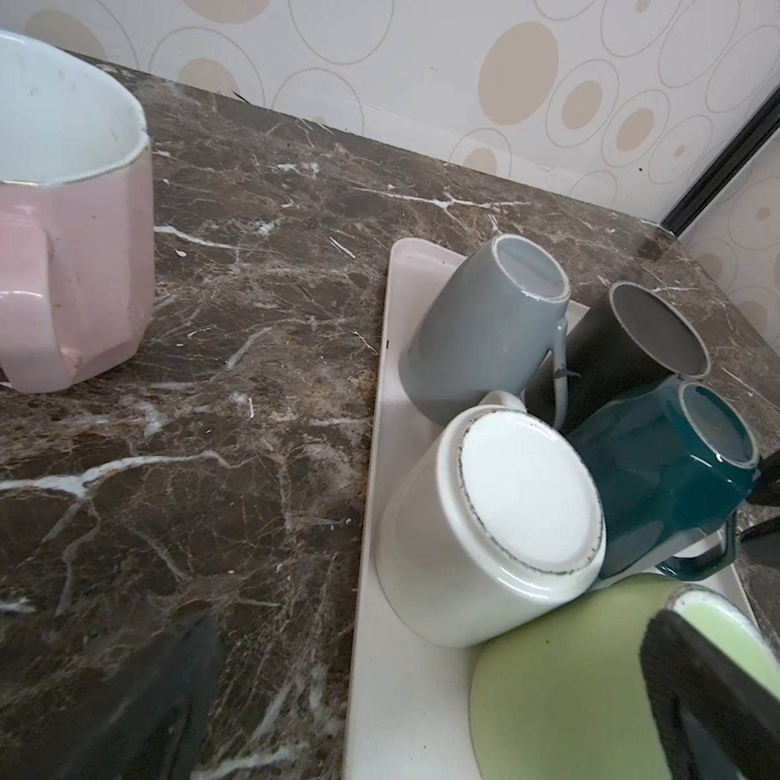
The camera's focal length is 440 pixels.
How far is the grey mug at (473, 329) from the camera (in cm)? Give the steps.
Real size ≈ 8.8 cm
Edges: (418, 328), (566, 332)
Size in pixels = √((566 − 418)² + (332 − 328)²) = 148 px
Distance = focal length × real size ÷ size in pixels = 440 × 8.8 ÷ 148 = 26.2 cm
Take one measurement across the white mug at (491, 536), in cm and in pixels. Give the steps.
Real size ≈ 10.8 cm
Edges: (411, 629), (570, 446)
Size in pixels = √((570 − 411)² + (629 − 446)²) = 242 px
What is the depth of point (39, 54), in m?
0.17
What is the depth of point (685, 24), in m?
0.55
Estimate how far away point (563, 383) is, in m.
0.26
